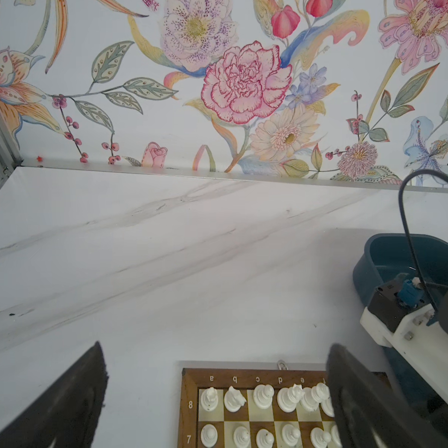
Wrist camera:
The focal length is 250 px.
**How much farther forward along the gripper's axis is the square wooden chessboard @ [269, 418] than the fingertips in cm? Reply in plain English.**
The axial distance from the jaws to the square wooden chessboard is 8.1 centimetres.

**In the left-right direction, how far is the square wooden chessboard from the fingers in cm? Reply in plain English.**
Lining my fingers up with the square wooden chessboard takes a sideways move of 5.5 centimetres right.

**Please tell me if, in the camera image, the end effector must shift up or down to be aimed at the square wooden chessboard. Reply in plain English.**
Judging by the wrist camera, the tool tip reaches alignment with the square wooden chessboard by moving down.

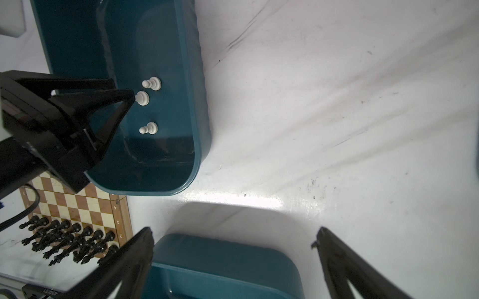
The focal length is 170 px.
**How much farther forward along the gripper's axis is the square wooden chessboard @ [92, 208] than the fingertips in cm? Reply in plain English.**
The axial distance from the jaws to the square wooden chessboard is 14.8 centimetres.

**In the left-right direction, how far is the square wooden chessboard from the fingers in cm? Reply in plain English.**
Lining my fingers up with the square wooden chessboard takes a sideways move of 23.8 centimetres left.

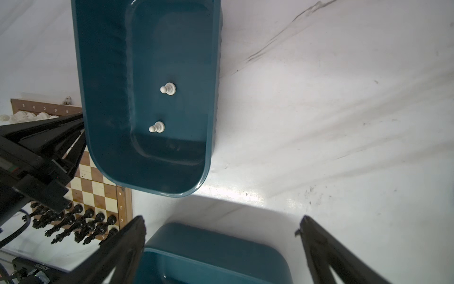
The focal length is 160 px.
**How much farther forward along the gripper's axis is the white pawn @ [158, 127] than the fingertips in cm? Reply in plain English.**
The axial distance from the jaws to the white pawn @ [158, 127] is 15.8 centimetres.

**In the left-right direction, how far is the teal tub @ [147, 43] from the fingers in cm? Reply in plain English.**
Lining my fingers up with the teal tub @ [147, 43] takes a sideways move of 10.1 centimetres left.

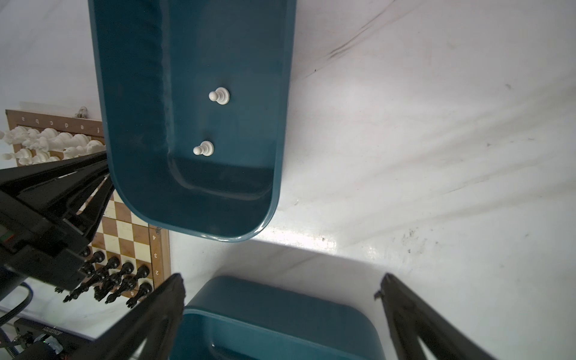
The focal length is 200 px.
**How much farther forward along the gripper's axis is the white pawn @ [205, 150] than the fingertips in cm? Reply in plain English.**
The axial distance from the jaws to the white pawn @ [205, 150] is 15.1 centimetres.

**In the left-right direction, how far is the white pawn @ [205, 150] from the fingers in cm? Reply in plain English.**
Lining my fingers up with the white pawn @ [205, 150] takes a sideways move of 8.2 centimetres left.

